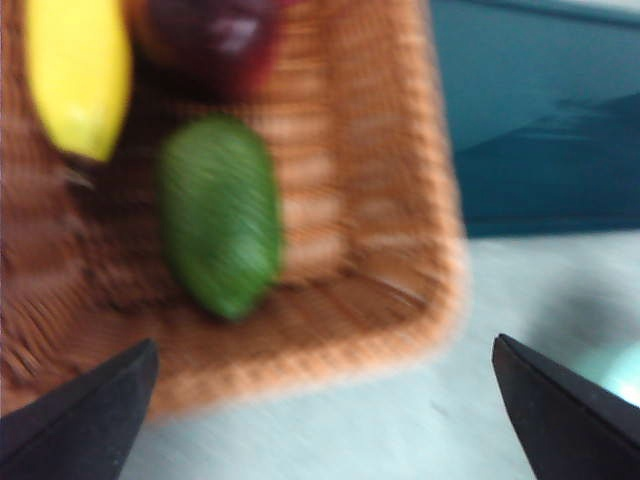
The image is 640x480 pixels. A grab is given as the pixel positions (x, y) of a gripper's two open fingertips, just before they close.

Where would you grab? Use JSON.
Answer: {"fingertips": [[131, 226], [294, 212]]}

